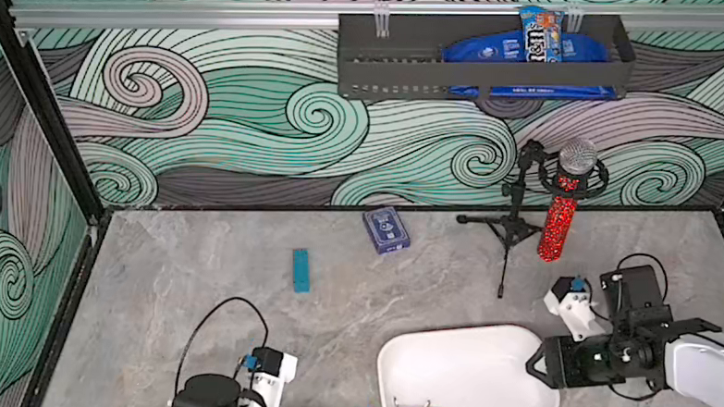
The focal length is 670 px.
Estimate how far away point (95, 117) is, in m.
1.13
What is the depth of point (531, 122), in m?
1.15
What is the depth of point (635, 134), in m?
1.16
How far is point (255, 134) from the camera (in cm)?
116.4
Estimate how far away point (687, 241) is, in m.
1.20
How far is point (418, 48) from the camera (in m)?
0.97
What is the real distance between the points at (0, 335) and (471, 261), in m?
0.74
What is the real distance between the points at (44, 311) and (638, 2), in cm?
104.2
